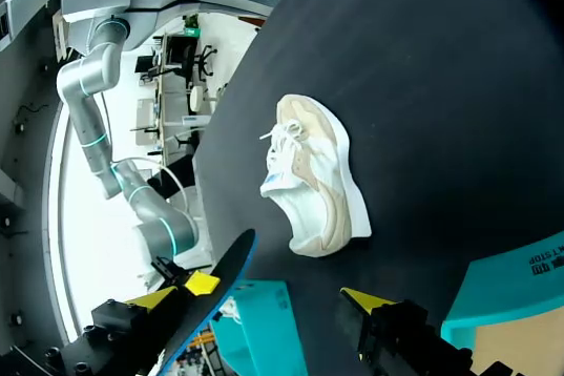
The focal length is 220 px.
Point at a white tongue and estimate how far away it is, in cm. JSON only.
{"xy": [280, 181], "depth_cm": 28.6}
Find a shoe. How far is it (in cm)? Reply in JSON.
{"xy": [309, 182], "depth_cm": 28.2}
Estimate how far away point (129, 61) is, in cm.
347.8
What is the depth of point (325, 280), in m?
0.410
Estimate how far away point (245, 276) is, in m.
0.742
